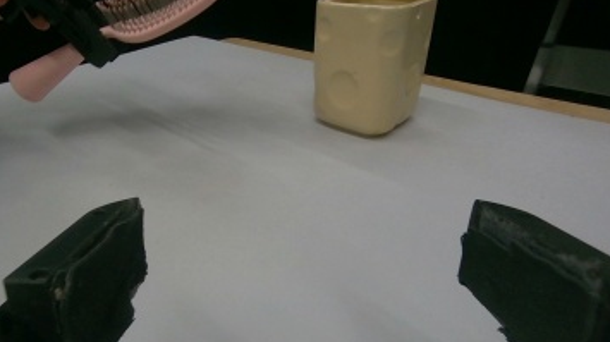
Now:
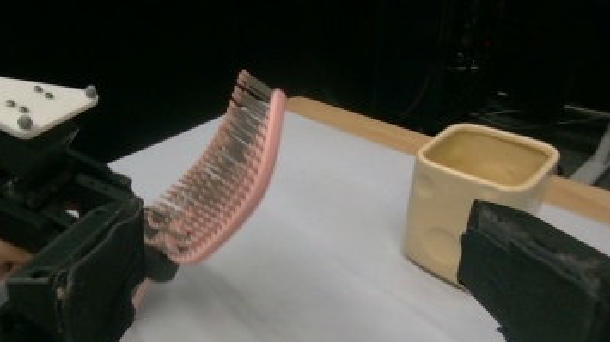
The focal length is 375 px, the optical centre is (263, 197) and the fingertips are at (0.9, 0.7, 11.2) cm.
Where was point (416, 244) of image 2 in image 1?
[323, 97]
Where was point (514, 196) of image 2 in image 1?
[396, 13]
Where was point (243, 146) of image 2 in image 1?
out of view
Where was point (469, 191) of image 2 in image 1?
[359, 20]
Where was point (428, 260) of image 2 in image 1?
[333, 111]
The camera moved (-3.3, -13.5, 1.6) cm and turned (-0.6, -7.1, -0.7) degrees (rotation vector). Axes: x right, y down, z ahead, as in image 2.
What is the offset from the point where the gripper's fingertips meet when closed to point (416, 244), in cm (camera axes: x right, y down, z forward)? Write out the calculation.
Match in image 1: (323, 97)
Lens distortion: small
Without the rotation = (323, 97) rotated by (0.6, 7.1, 0.7) degrees = (373, 91)
Shift in y = 91 - 244 = -153 px
Pixels from centre = 91 - 197 = -106 px
Depth = (focal length * move down - pixels from centre * move ahead) / shift = (375 * (-13.5) - (-106) * 1.6) / (-153) = (-5062.5 - (-169.6)) / (-153) = -4892.9 / (-153) = 32.0 cm
Right of the camera = (x - centre x) * depth / focal length = (416 - 263) * 32.0 / 375 = 13.1 cm
Down from the camera = (y - centre y) * depth / focal length = (244 - 197) * 32.0 / 375 = 4.0 cm
Offset = (right, down, depth) - fingertips = (13.1, 4.0, 32.0) - (0.9, 0.7, 11.2) = (12.2, 3.3, 20.8) cm
Is that point where the fingertips would close? no
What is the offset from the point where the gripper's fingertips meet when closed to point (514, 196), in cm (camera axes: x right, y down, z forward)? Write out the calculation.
Match in image 1: (396, 13)
Lens distortion: small
Without the rotation = (396, 13) rotated by (0.6, 7.1, 0.7) degrees = (454, 0)
Shift in y = 0 - 196 = -196 px
Pixels from centre = 0 - 197 = -197 px
Depth = (focal length * move down - pixels from centre * move ahead) / shift = (375 * (-13.5) - (-197) * 1.6) / (-196) = (-5062.5 - (-315.2)) / (-196) = -4747.3 / (-196) = 24.2 cm
Right of the camera = (x - centre x) * depth / focal length = (514 - 263) * 24.2 / 375 = 16.2 cm
Down from the camera = (y - centre y) * depth / focal length = (196 - 197) * 24.2 / 375 = -0.1 cm
Offset = (right, down, depth) - fingertips = (16.2, -0.1, 24.2) - (0.9, 0.7, 11.2) = (15.3, -0.8, 13.0) cm
Is that point where the fingertips would close? no
